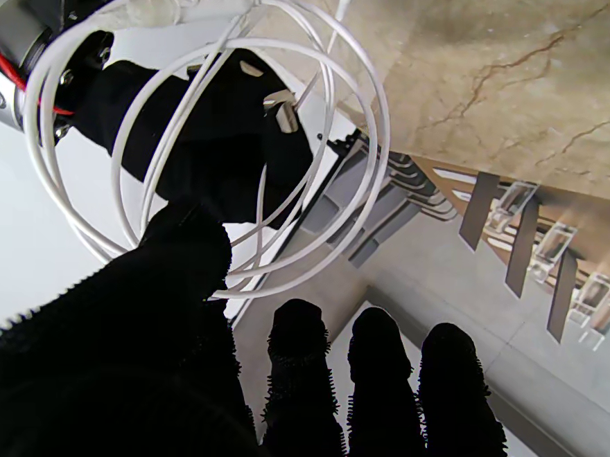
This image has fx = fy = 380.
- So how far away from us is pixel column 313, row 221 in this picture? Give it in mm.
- About 974 mm.
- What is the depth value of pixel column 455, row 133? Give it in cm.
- I'd say 54.8 cm.
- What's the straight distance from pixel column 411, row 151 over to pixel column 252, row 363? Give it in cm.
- Just about 63.7 cm.
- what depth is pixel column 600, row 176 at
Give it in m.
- 0.412 m or so.
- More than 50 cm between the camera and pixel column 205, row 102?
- no
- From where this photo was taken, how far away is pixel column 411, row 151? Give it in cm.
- About 78.2 cm.
